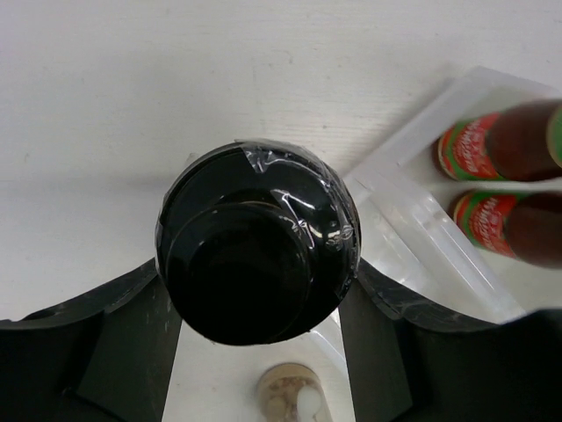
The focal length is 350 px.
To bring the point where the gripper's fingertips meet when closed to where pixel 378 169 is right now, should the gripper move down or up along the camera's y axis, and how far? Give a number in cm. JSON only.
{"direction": "up", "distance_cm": 5.3}

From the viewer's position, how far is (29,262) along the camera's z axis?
0.307 m

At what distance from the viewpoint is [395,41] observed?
298 mm

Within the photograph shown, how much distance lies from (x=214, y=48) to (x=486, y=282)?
0.281 metres

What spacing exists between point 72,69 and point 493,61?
0.366 metres

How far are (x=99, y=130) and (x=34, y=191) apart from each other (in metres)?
0.079

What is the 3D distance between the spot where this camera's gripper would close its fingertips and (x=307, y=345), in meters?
0.215

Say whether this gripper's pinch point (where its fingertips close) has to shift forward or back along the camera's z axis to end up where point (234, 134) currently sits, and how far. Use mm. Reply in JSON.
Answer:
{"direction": "forward", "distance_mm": 152}

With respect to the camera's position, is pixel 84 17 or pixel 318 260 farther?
pixel 84 17

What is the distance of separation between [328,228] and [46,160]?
0.986 feet

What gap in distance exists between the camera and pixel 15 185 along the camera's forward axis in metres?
0.298

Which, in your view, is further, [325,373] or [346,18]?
[325,373]

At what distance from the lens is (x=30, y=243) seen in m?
0.305

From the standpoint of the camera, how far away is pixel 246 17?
11.39 inches

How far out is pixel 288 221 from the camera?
0.278 feet

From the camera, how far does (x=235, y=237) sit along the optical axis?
0.276 ft

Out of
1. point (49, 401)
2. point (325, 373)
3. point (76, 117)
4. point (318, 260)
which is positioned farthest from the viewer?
point (325, 373)

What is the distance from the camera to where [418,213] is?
0.783 feet

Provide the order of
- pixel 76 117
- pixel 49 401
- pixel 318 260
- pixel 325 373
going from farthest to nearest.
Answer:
1. pixel 325 373
2. pixel 76 117
3. pixel 318 260
4. pixel 49 401

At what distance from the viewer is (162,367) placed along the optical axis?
0.114 m

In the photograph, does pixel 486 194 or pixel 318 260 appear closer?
pixel 318 260

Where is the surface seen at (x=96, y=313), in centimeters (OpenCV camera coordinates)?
(-3.9, 2.2, 7.6)

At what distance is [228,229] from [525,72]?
35.1 cm

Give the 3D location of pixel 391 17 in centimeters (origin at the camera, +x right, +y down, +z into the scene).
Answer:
(10.1, -17.0, 29.5)

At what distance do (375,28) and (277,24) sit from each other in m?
0.084

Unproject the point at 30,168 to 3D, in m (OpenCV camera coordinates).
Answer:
(-0.212, -0.040, 0.297)

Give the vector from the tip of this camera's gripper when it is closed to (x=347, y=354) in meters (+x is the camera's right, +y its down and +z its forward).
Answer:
(0.031, 0.033, -0.027)
